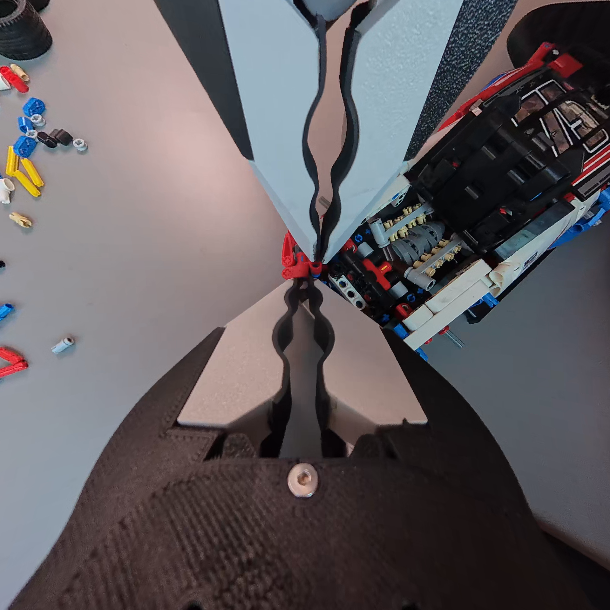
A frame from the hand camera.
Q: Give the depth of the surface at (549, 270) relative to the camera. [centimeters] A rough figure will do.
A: 19 cm.
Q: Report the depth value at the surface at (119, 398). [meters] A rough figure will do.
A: Approximately 0.15 m.
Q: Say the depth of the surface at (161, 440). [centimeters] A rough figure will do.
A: 6 cm or so.
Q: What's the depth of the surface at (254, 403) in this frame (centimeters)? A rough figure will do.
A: Close to 7 cm.
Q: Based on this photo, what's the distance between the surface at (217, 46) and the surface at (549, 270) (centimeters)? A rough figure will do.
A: About 25 cm.
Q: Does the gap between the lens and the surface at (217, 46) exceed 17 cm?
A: nope
